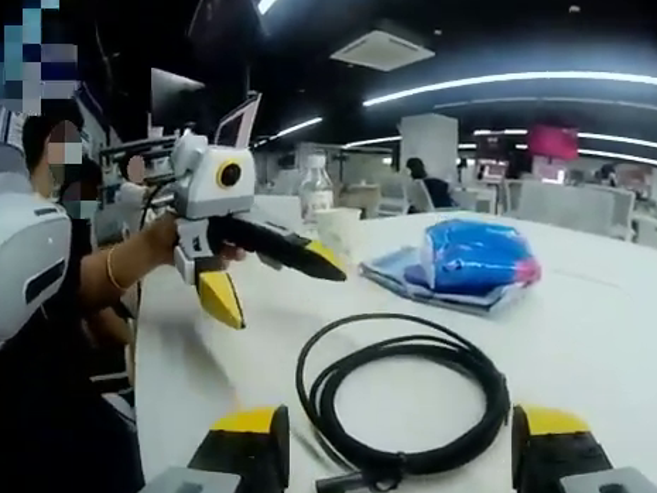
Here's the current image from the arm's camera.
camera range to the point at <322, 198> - 0.5 m
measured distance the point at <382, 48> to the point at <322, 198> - 3.2 m
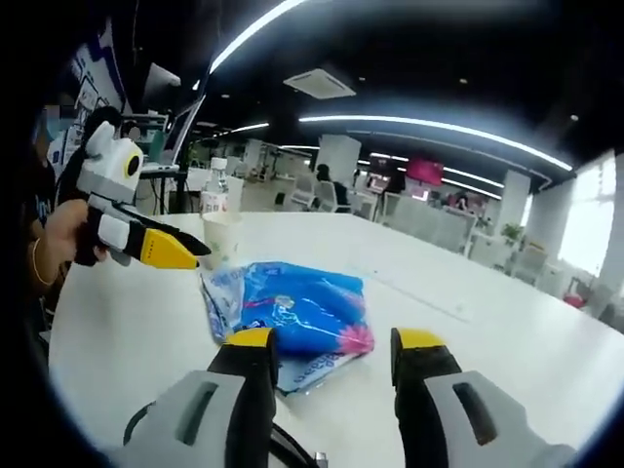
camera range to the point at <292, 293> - 0.2 m
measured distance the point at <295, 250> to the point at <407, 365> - 0.4 m
